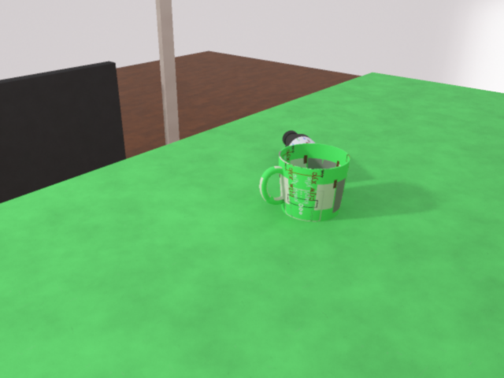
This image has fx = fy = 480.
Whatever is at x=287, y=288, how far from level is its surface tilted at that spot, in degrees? approx. 0 deg
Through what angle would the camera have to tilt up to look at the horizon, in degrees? approx. 26 deg
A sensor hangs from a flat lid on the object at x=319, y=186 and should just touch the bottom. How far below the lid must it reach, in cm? approx. 7.4 cm
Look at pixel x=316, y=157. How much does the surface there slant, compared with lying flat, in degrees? approx. 86 deg
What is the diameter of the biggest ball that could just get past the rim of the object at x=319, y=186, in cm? approx. 9.2 cm
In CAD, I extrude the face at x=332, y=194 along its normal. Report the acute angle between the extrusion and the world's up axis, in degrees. approx. 84 deg
